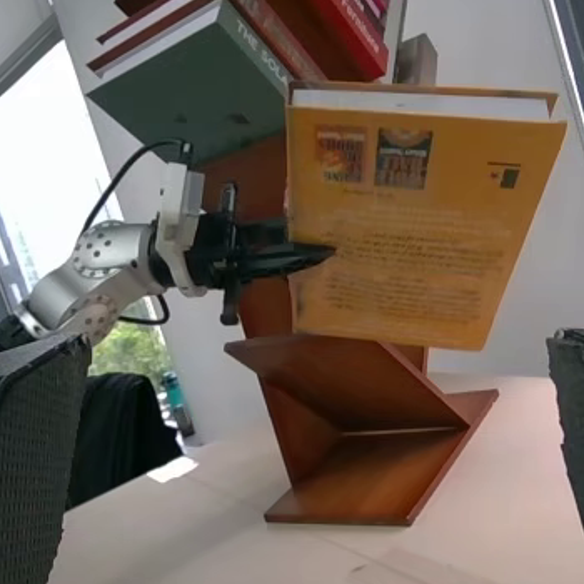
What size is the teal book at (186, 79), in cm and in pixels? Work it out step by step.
Real size ~ 11.7 cm
Endpoints: (157, 33), (230, 150)
Size in the image = sqrt((230 - 157)**2 + (150 - 33)**2) = 138 px
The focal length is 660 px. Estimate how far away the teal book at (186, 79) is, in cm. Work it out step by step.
Depth = focal length * real size / size in the image = 660 * 11.7 / 138 = 56.0 cm
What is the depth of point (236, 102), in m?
0.545
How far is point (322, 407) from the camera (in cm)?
72.4
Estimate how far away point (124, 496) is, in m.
0.835
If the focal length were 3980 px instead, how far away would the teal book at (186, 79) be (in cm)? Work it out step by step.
Depth = focal length * real size / size in the image = 3980 * 11.7 / 138 = 337.4 cm
